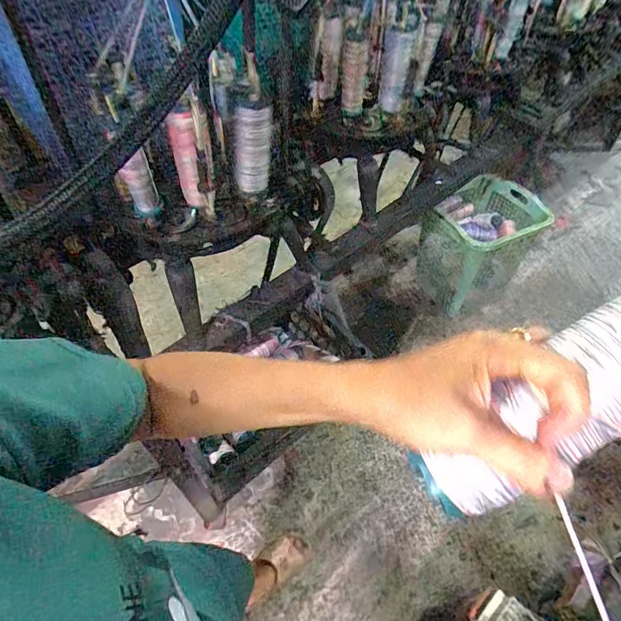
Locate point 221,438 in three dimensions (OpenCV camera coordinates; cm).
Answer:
(-16.2, 23.2, 77.1)

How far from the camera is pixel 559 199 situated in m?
2.049

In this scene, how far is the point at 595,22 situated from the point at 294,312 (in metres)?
1.317

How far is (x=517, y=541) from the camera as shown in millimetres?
1103

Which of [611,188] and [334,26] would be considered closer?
[334,26]

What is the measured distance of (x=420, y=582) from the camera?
1076mm

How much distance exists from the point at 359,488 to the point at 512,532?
0.405 meters

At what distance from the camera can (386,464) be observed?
4.148ft

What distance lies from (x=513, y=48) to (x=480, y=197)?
544 mm

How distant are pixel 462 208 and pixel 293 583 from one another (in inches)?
50.41

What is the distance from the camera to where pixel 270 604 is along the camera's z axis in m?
1.026

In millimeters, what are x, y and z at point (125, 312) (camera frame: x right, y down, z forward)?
(-316, 3, 721)

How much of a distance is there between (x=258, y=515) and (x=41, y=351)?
991 millimetres

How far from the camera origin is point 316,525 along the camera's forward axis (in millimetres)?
1141

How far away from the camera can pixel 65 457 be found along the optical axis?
270 mm

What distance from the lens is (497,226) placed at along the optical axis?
1450 millimetres

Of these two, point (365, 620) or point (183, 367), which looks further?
point (365, 620)

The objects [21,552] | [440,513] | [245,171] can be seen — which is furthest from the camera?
[440,513]

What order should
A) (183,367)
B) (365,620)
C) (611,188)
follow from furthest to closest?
(611,188)
(365,620)
(183,367)

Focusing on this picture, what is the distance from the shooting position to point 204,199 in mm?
664

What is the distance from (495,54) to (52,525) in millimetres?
1235

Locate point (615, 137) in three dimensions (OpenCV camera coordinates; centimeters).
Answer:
(150.7, -85.3, 212.5)

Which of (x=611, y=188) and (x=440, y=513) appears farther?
(x=611, y=188)
